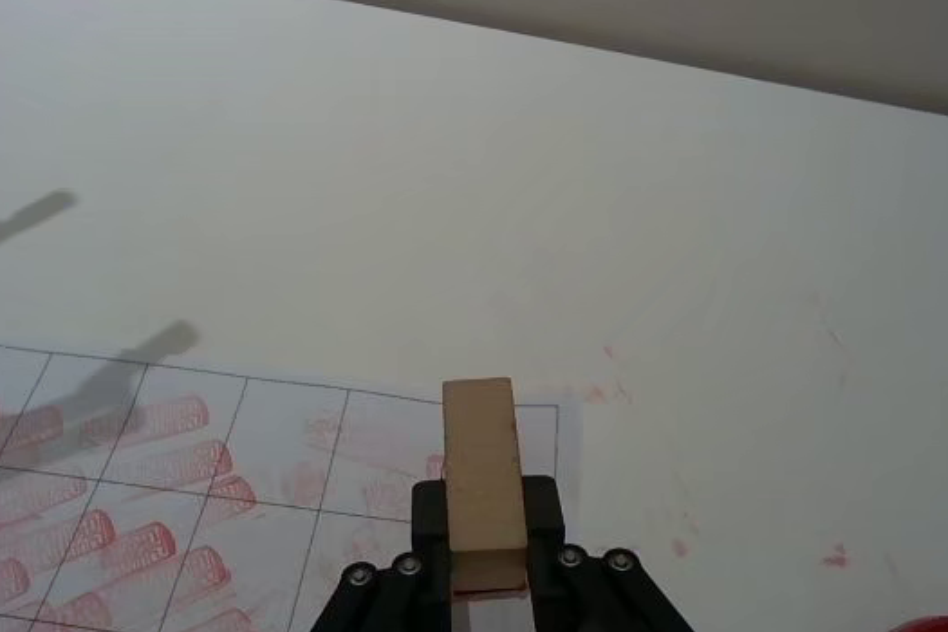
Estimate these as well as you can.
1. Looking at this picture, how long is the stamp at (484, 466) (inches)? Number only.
2.0
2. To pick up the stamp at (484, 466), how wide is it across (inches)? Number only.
0.7
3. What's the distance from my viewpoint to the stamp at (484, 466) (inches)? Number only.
6.5
